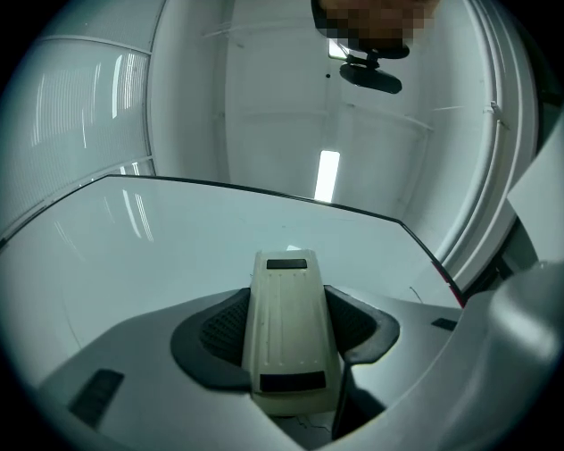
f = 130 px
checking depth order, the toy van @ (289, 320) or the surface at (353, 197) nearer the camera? toy van @ (289, 320)
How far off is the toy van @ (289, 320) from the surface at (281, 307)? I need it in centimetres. 0.7
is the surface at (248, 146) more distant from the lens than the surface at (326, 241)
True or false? true
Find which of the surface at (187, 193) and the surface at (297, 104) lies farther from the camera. surface at (297, 104)
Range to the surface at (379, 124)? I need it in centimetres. 127.9
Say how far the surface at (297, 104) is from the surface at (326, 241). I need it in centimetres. 188.2
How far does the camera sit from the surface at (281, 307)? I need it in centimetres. 6.2
